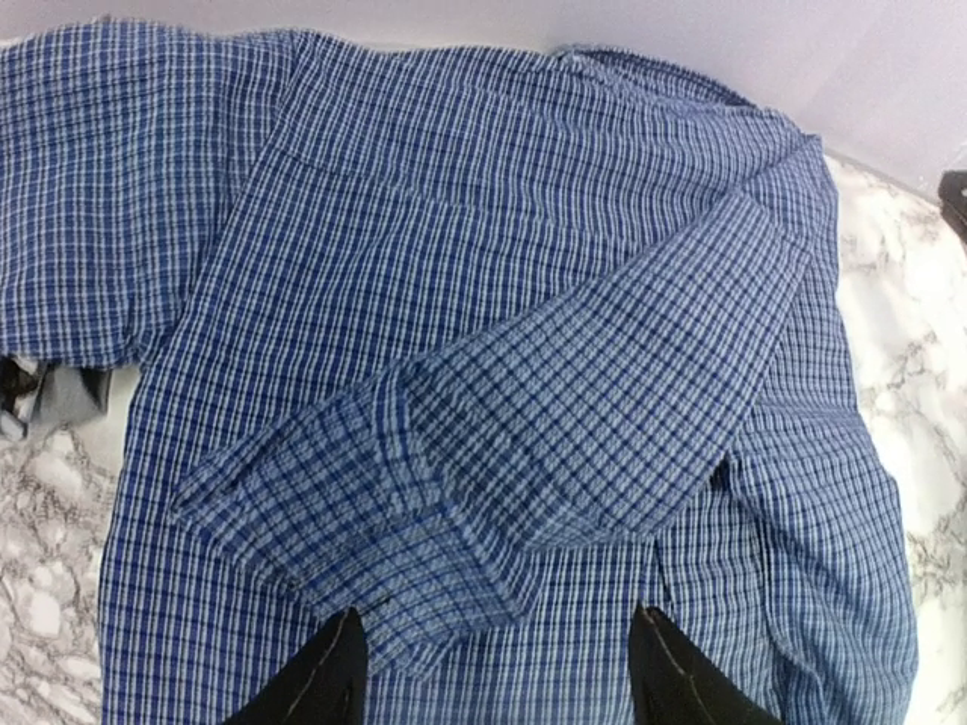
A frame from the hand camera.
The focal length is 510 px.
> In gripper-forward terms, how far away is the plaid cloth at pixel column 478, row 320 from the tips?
6.5 in.
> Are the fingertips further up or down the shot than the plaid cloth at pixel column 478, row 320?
Down.
